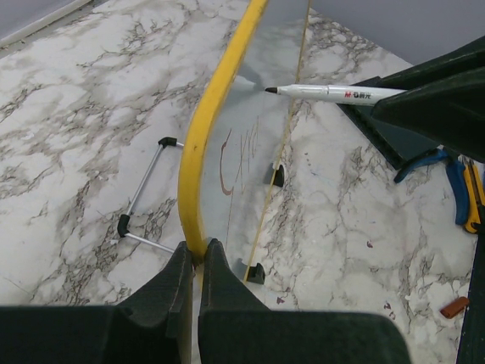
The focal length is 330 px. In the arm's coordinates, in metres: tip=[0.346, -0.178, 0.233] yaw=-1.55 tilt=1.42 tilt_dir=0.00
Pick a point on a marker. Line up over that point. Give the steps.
Marker: pixel (337, 93)
Going straight down, the gripper lands at: (174, 337)
Offset right in the image: about 0.074 m
Offset up in the image: about 0.094 m
Image right, in the arm's axes = (cos(yaw), sin(yaw)) = (cos(-1.55), sin(-1.55)) = (0.021, -1.000)
Image up, in the arm's axes = (-sin(yaw), cos(yaw)) = (1.000, 0.021)
Move = offset right * image right + offset up * image up = 0.074 * (0.021, -1.000) + 0.094 * (1.000, 0.021) = (0.096, -0.072) m
Goal = tip + move = (0.346, -0.178) + (0.096, -0.072) = (0.442, -0.250) m
Distance to move = sqrt(0.096^2 + (-0.072)^2) = 0.120 m
Lined up before moving (within 0.02 m)? 0.120 >= 0.02, so no
